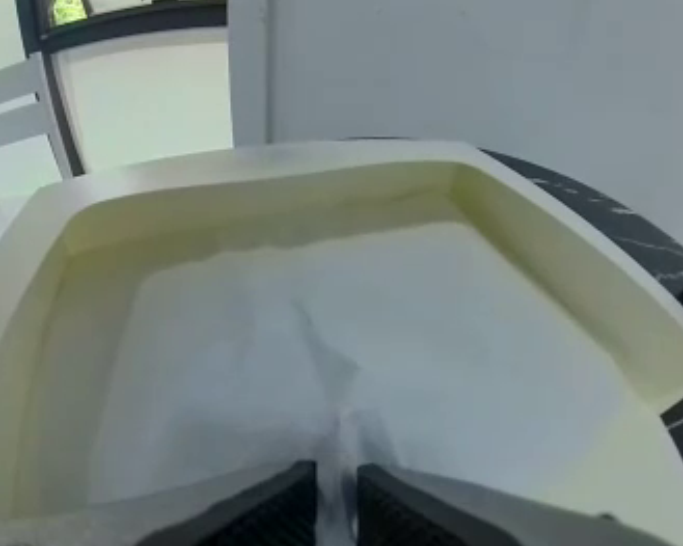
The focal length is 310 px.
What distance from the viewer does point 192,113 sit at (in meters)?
1.233

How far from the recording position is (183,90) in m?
1.162

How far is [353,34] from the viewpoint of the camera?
2.718ft

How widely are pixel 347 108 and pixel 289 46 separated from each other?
10.23 inches

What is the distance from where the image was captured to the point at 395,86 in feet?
3.030

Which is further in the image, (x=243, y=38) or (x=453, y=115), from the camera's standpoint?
(x=453, y=115)

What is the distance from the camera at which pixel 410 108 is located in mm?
965

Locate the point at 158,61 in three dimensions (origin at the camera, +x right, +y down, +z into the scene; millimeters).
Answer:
(-722, -879, 1059)

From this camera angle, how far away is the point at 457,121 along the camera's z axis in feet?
3.231

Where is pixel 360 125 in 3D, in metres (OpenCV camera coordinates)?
(0.062, -0.487, 1.003)

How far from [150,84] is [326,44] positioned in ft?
2.645

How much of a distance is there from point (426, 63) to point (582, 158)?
1.821 ft

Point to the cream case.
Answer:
(600,312)

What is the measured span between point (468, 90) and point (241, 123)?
0.725 meters

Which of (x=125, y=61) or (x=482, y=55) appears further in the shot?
(x=125, y=61)

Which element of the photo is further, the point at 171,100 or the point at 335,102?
the point at 171,100

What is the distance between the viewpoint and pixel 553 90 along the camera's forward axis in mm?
890

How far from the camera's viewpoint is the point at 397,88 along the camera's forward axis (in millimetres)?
927
